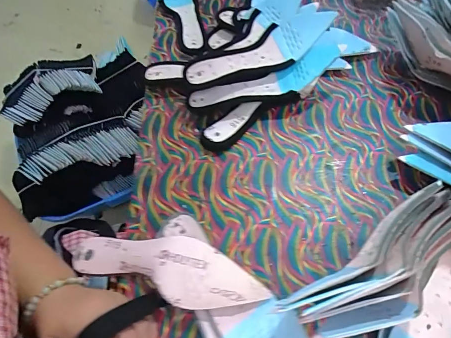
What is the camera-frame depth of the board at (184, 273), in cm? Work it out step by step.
Opposite edges: (87, 237), (264, 300)
Actual span parallel to the image plane ≈ 21.0 cm
Span in pixels = √((264 − 87)² + (300 − 237)²) = 188 px
Focal length ≈ 320 px
Depth = focal length × actual span / span in pixels = 320 × 21.0 / 188 = 35.7 cm
